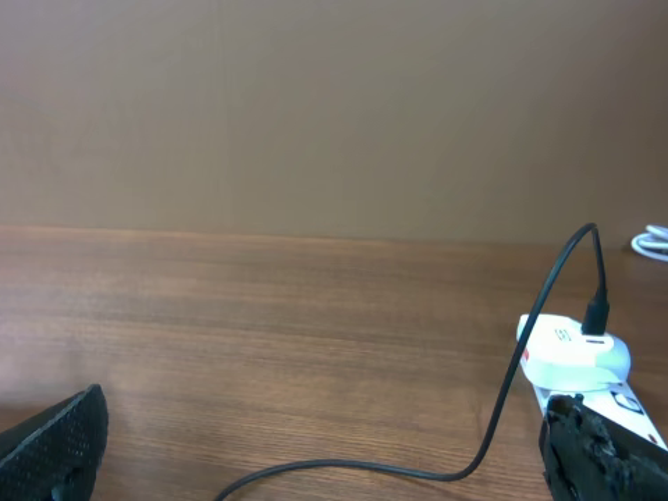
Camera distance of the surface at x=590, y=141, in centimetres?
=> 55.7
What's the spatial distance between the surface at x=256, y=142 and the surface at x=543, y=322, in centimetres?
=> 41.7
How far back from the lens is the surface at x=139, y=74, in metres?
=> 0.580
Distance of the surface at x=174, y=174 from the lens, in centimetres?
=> 63.6
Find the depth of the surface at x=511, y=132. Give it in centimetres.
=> 56.2
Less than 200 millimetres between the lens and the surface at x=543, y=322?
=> No.
